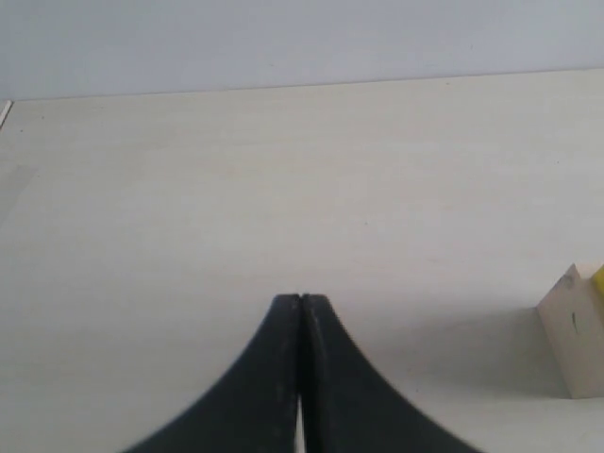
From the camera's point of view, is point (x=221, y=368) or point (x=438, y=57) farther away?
point (x=438, y=57)
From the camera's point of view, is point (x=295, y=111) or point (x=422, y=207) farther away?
point (x=295, y=111)
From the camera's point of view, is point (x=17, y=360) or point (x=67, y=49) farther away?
point (x=67, y=49)
